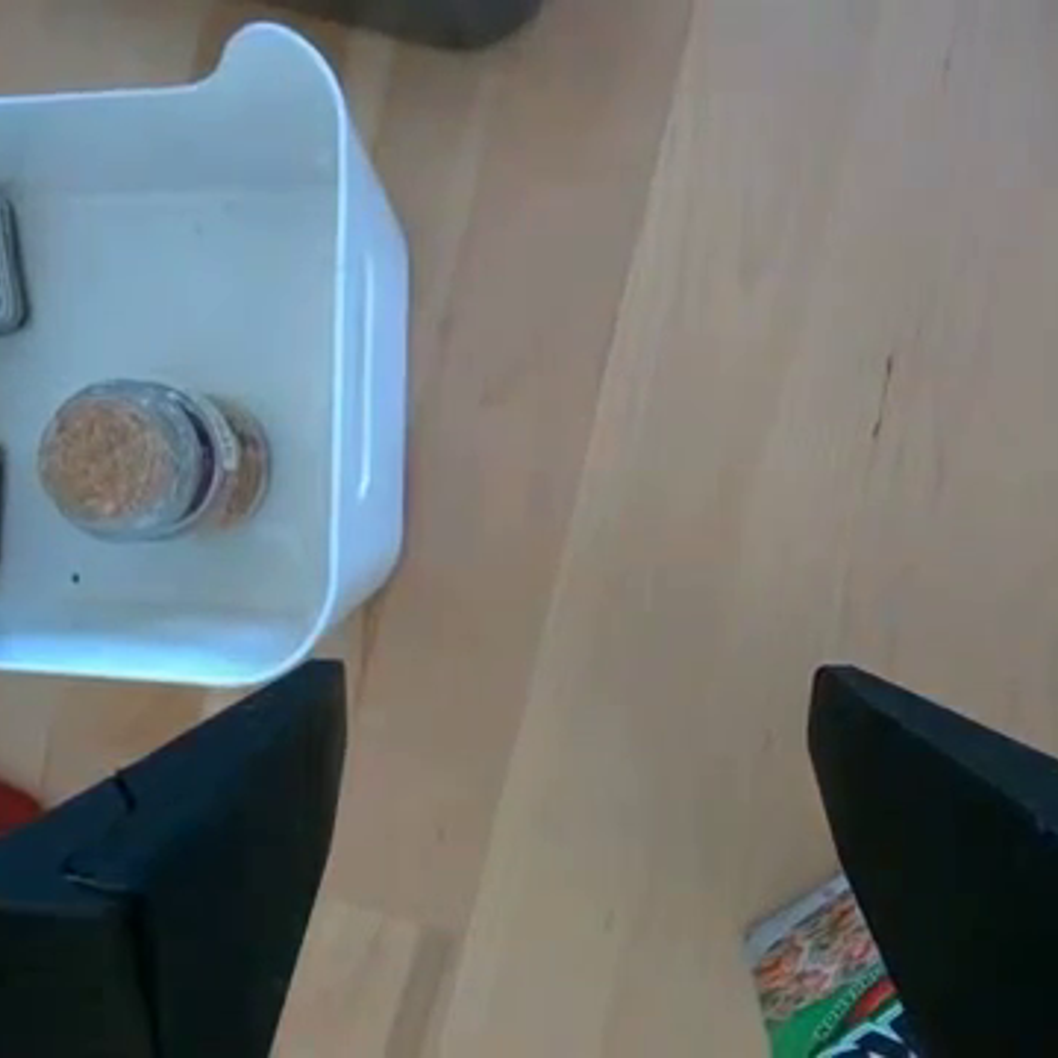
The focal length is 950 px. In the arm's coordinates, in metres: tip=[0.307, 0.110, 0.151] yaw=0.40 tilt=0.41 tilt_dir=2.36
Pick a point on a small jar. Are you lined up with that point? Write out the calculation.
Small jar: pixel (145, 465)
Going straight down, the gripper lands at: (618, 622)
Offset right in the picture: about -0.106 m
Offset up in the picture: about 0.039 m
Picture right, in the arm's axes = (cos(yaw), sin(yaw)) = (cos(0.40), sin(0.40)) = (0.921, 0.389)
Picture up, in the arm's axes = (-sin(yaw), cos(yaw)) = (-0.389, 0.921)
Move = offset right * picture right + offset up * picture up = -0.106 * (0.921, 0.389) + 0.039 * (-0.389, 0.921) = (-0.113, -0.005) m
Goal = tip + move = (0.307, 0.110) + (-0.113, -0.005) = (0.194, 0.105) m
Length of the move = sqrt((-0.113)^2 + (-0.005)^2) = 0.113 m
Lined up (within 0.02 m)? 0.113 >= 0.02, so no
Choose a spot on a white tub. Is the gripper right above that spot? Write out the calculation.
White tub: pixel (348, 383)
Going straight down, the gripper lands at: (618, 622)
Offset right in the picture: about -0.053 m
Offset up in the picture: about 0.054 m
Picture right, in the arm's axes = (cos(yaw), sin(yaw)) = (cos(0.40), sin(0.40)) = (0.921, 0.389)
Picture up, in the arm's axes = (-sin(yaw), cos(yaw)) = (-0.389, 0.921)
Move = offset right * picture right + offset up * picture up = -0.053 * (0.921, 0.389) + 0.054 * (-0.389, 0.921) = (-0.070, 0.029) m
Goal = tip + move = (0.307, 0.110) + (-0.070, 0.029) = (0.237, 0.139) m
Length of the move = sqrt((-0.070)^2 + 0.029^2) = 0.076 m
Lined up (within 0.02 m)? 0.076 >= 0.02, so no
